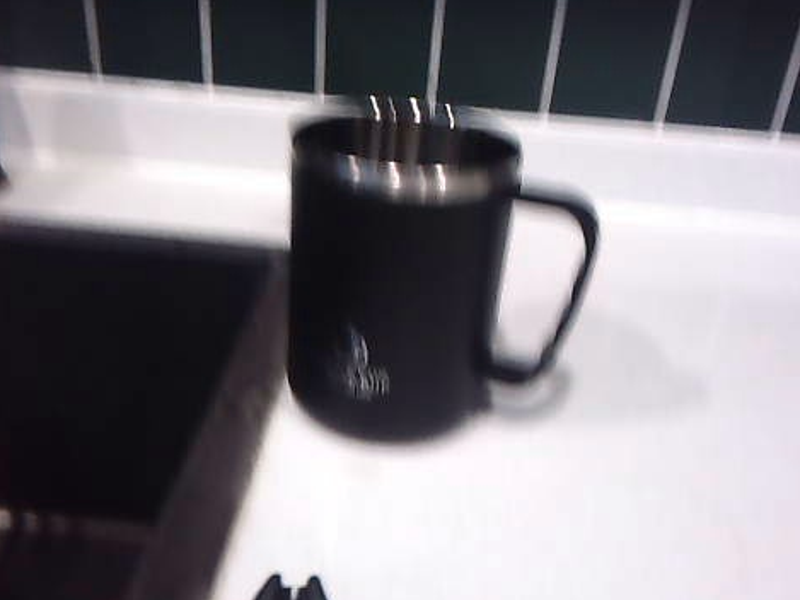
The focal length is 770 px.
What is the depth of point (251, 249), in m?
0.44
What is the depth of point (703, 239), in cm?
50.9
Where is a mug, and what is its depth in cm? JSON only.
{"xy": [405, 190], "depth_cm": 24.8}
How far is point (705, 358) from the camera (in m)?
0.38
